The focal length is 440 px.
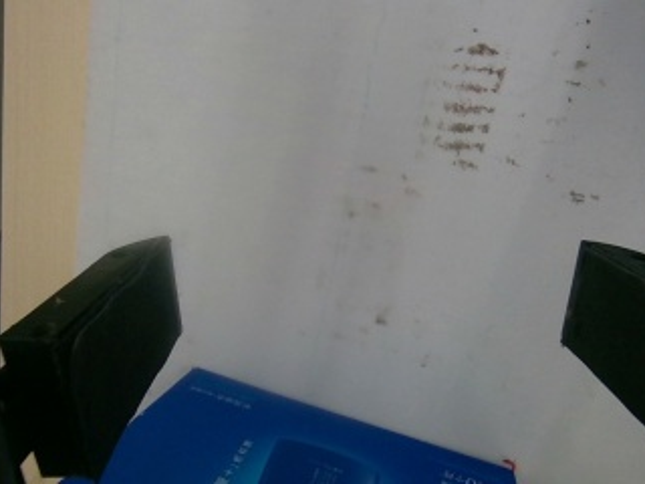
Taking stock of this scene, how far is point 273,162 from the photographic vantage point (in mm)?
296

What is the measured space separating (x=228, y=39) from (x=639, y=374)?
28.7cm

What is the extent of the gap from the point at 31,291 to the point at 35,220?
0.07m

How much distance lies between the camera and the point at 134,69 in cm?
30.6

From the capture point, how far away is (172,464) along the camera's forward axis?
0.802ft

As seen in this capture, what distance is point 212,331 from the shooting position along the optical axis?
1.089 feet

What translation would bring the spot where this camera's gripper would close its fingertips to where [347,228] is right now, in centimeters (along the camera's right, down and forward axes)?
(0.6, -1.5, 18.0)

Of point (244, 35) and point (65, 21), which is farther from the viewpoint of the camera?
point (65, 21)

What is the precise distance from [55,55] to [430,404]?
0.39 meters

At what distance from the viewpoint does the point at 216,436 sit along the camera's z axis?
272mm

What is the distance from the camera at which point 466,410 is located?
299 mm

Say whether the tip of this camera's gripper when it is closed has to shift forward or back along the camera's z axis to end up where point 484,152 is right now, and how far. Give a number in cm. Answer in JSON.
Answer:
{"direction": "forward", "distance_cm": 15.2}

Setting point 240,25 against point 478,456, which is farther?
point 478,456

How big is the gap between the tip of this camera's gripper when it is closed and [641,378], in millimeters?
60

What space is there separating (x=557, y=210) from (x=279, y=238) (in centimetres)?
17.8

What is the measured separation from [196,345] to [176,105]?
0.18 meters

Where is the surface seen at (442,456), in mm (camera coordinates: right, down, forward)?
(82, 147, 298)

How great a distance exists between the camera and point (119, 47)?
0.30 meters

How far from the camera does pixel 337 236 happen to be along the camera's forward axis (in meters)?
0.30

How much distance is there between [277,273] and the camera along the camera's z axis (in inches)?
12.23

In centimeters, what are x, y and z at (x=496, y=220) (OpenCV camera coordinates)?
(10.9, -1.3, 27.1)

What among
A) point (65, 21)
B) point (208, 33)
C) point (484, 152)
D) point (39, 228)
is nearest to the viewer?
point (484, 152)

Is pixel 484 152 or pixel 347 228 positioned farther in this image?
pixel 347 228

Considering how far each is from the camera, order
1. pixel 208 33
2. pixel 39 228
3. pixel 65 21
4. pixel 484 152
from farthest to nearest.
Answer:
pixel 39 228
pixel 65 21
pixel 208 33
pixel 484 152

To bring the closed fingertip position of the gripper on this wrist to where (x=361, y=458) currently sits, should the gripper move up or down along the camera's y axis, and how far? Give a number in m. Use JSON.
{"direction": "down", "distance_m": 0.133}

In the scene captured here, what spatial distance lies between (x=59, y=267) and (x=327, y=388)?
253mm

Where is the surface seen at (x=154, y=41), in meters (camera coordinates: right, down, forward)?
(-0.115, -0.138, 0.298)
